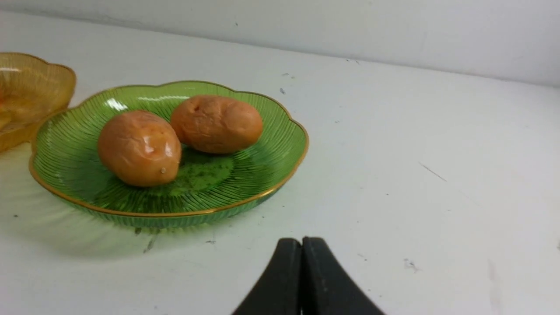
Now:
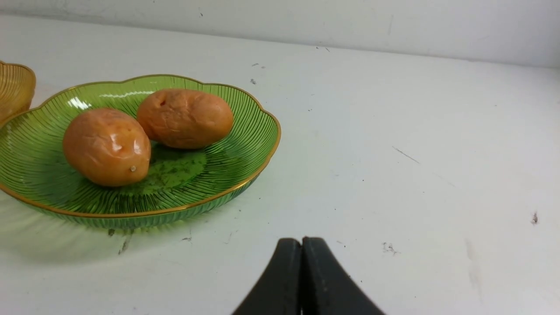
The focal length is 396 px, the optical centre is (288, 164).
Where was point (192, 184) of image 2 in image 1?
[218, 188]
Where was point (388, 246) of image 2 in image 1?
[410, 262]
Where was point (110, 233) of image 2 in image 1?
[137, 232]
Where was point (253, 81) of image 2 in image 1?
[282, 91]
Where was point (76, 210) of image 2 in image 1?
[106, 207]
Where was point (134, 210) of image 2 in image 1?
[162, 210]
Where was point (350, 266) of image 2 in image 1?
[371, 281]
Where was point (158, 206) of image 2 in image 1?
[185, 208]
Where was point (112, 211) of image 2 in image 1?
[140, 210]
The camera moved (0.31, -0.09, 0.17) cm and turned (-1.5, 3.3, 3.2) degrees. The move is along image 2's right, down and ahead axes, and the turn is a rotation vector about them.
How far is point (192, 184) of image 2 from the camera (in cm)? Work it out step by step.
In image 1: (218, 188)
Lens distortion: small
Corrected for the turn = (218, 188) rotated by (1.5, -3.3, -3.2) degrees = (196, 182)
Disparity in x = 196 − 192 = 4 px, too small to triangulate
Depth ≈ 37.2 cm
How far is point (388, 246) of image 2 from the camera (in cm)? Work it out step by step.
In image 1: (410, 262)
Lens distortion: small
Corrected for the turn = (410, 262) rotated by (1.5, -3.3, -3.2) degrees = (390, 243)
Disparity in y = 243 − 246 = -3 px, too small to triangulate
Depth ≈ 32.9 cm
